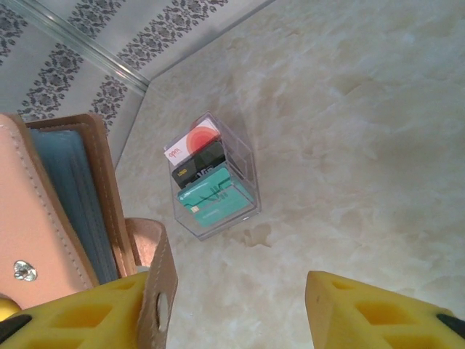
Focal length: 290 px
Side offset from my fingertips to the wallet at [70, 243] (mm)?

50 to the left

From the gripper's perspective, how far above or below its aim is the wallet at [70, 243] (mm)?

17 up

